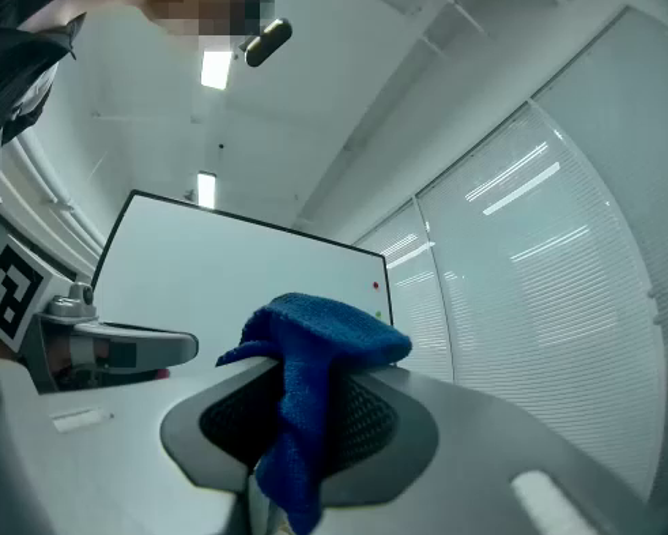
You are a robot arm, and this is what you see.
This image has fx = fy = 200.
Does the surface at (259, 271) sit beyond the 500 millimetres mark from the camera? Yes or no?
=> Yes.
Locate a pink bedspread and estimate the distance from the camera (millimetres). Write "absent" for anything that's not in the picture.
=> absent
How far apart, point to point, are the surface at (257, 305) and the surface at (221, 306)? Report lengths in millimetres. Roughly is fine. Tell me briefly.
=> Looks like 118 millimetres.
need distance the surface at (332, 350) to the blue cloth at pixel (310, 373)
Report lengths in millimetres. Roughly is fine. Tell me briefly. Write "absent" for anything that's not in the picture.
=> Just about 16 millimetres.
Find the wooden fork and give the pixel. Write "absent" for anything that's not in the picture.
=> absent
